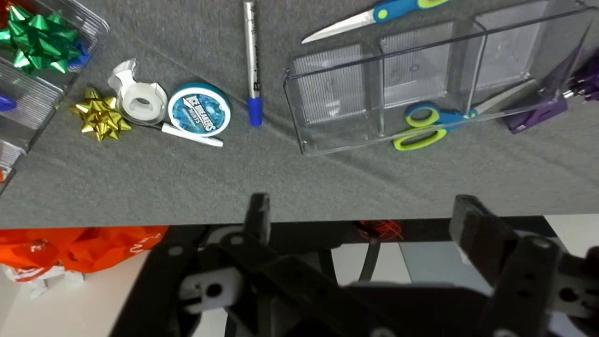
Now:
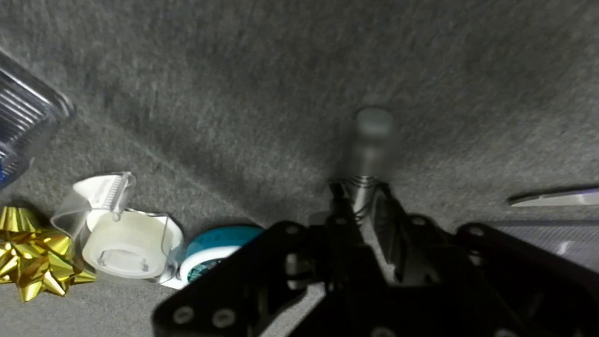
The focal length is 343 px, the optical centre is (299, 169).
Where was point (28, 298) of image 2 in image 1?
[101, 134]
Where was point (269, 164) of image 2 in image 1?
[191, 41]
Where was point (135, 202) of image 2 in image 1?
[141, 77]
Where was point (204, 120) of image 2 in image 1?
[158, 24]
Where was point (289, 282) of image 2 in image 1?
on the gripper
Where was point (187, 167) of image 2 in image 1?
[158, 50]
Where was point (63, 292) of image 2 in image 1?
[117, 131]
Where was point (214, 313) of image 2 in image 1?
on the gripper
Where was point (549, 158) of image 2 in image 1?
[301, 14]
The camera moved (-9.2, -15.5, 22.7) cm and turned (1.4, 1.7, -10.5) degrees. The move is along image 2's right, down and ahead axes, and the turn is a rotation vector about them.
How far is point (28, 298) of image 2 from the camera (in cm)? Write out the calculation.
Same point in image 1: (101, 134)
Lens distortion: small
Corrected for the turn = (101, 134) rotated by (-1.4, -1.7, 10.5) degrees = (97, 105)
Parallax in y = 105 - 298 = -193 px
Pixels from centre = 105 - 169 = -64 px
Depth = (focal length * move down - pixels from centre * move ahead) / parallax = (343 * (-15.5) - (-64) * 22.7) / (-193) = (-5316.5 - (-1452.8)) / (-193) = -3863.7 / (-193) = 20.0 cm
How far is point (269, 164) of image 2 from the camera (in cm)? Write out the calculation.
Same point in image 1: (191, 41)
Lens distortion: small
Corrected for the turn = (191, 41) rotated by (-1.4, -1.7, 10.5) degrees = (205, 31)
Parallax in y = 31 - 164 = -133 px
Pixels from centre = 31 - 169 = -138 px
Depth = (focal length * move down - pixels from centre * move ahead) / parallax = (343 * (-15.5) - (-138) * 22.7) / (-133) = (-5316.5 - (-3132.6)) / (-133) = -2183.9 / (-133) = 16.4 cm
